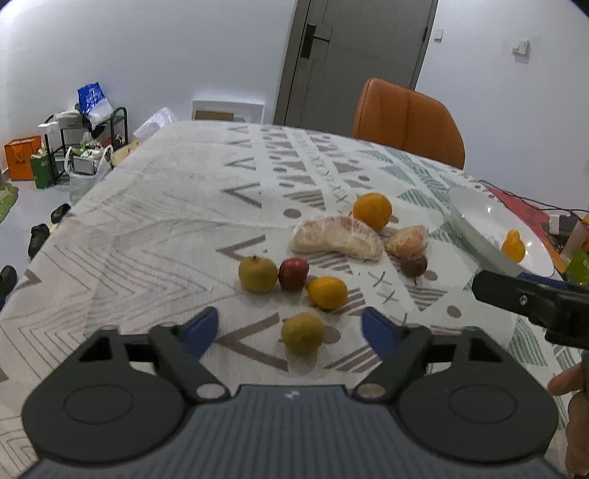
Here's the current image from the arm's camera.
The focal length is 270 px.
[request] Looking at this photo, what's the depth of the dark fruit at (293, 272) (centimeters)? Digits only.
[reply] 20
[request] How far from the camera would you say the patterned cloth is (centimeters)? Digits only.
[reply] 21
[request] How far should the jaws open to grab the dark fruit at (293, 272) (centimeters)? Digits only.
[reply] 2
[request] Now find how far the white plate at (483, 220) is from the dark fruit at (293, 272). Give it in centimeters. Digits only.
[reply] 37
[request] Estimate the brownish-green fruit at (258, 273)'s real width, not how big it looks in the image. Give it in centimeters. Digits only.
[reply] 3
